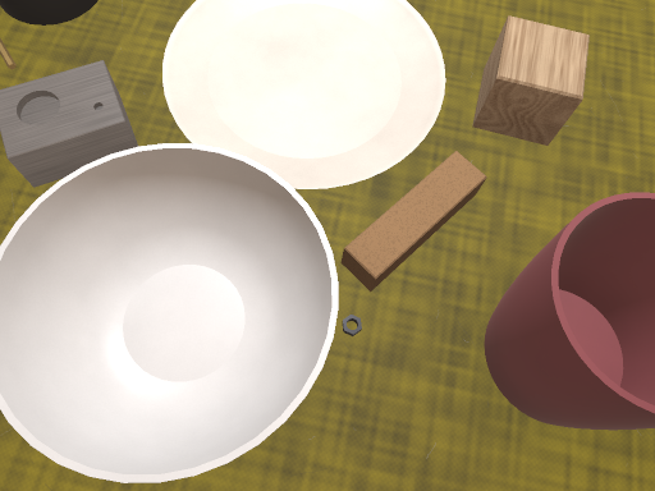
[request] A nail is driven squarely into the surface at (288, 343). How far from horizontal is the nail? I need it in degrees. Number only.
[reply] 42
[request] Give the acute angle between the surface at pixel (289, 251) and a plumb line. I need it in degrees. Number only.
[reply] 35
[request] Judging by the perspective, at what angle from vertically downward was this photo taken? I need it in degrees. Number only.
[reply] 23
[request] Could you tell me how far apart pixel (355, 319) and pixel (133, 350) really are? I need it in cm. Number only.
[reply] 11.6
